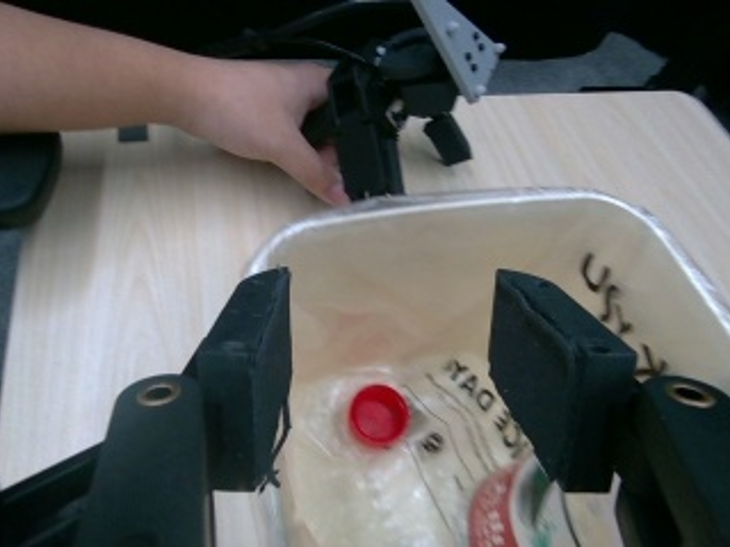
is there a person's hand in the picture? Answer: yes, a hand is reaching in from the left.
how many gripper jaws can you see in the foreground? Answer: there are two gripper jaws in the foreground.
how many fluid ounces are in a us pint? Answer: 16 fluid ounces
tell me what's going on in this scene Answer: a black gripper is held open over a pale, lined bin with a few things inside, including a small round red item. behind the bin, someone is holding a black device on a light wooden surface.
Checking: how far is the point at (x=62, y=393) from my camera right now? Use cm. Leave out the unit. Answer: 25.8
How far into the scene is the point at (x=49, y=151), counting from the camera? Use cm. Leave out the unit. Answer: 27.9
